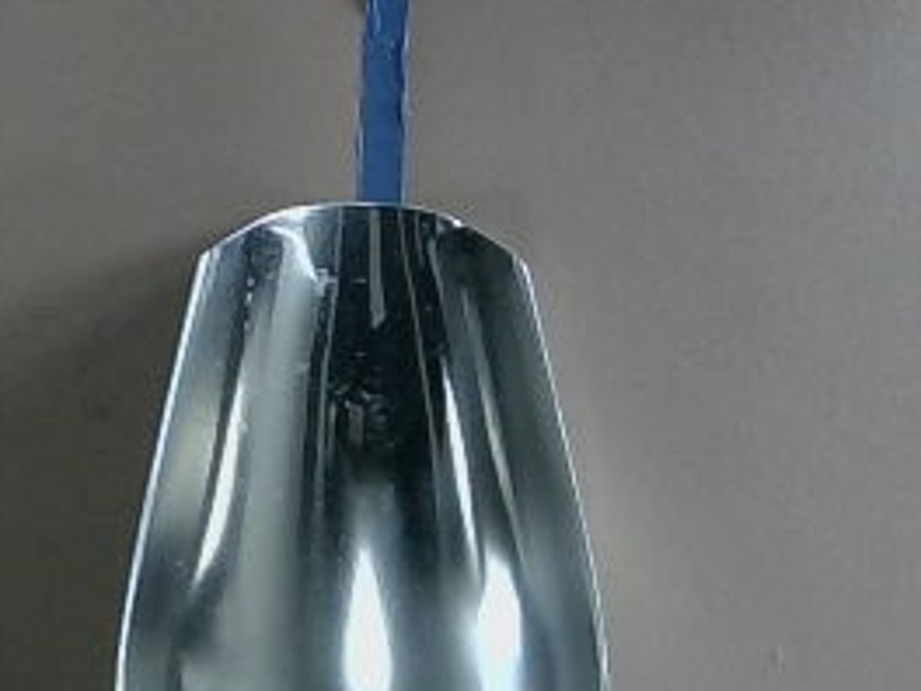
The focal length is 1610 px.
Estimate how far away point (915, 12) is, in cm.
35.2
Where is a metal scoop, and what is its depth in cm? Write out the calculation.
Location: (361, 664)
Edges: (126, 607), (601, 686)
Span in the image = √((601 - 126)² + (686 - 607)²) = 482 px
Physical span ≈ 10.0 cm
Distance = focal length · physical span / span in the image = 1610 · 10.0 / 482 = 33.4 cm
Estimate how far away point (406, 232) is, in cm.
35.6
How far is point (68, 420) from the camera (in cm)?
37.1
